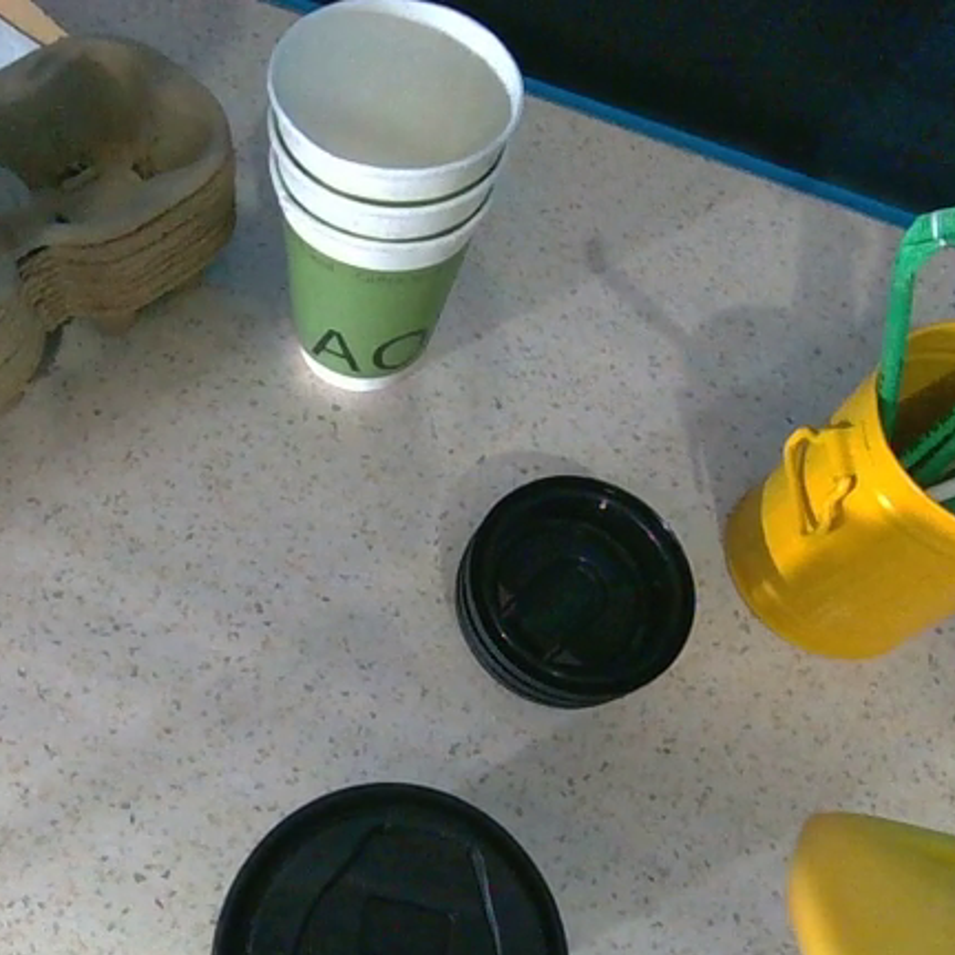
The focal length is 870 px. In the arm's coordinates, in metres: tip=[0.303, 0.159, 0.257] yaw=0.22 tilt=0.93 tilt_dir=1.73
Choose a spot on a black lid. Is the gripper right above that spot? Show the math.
Black lid: pixel (387, 929)
Spot straight below the gripper: (315, 925)
Offset right in the image: about 0.017 m
Offset up in the image: about -0.001 m
Image right, in the arm's axes = (cos(yaw), sin(yaw)) = (cos(0.22), sin(0.22)) = (0.976, 0.218)
Image up, in the arm's axes = (-sin(yaw), cos(yaw)) = (-0.218, 0.976)
Move = offset right * image right + offset up * image up = 0.017 * (0.976, 0.218) + (-0.001) * (-0.218, 0.976) = (0.017, 0.003) m
New position = tip + move = (0.303, 0.159) + (0.017, 0.003) = (0.320, 0.162) m
Distance to move = sqrt(0.017^2 + 0.003^2) = 0.017 m
Lined up (within 0.02 m)? 0.017 < 0.02, so yes
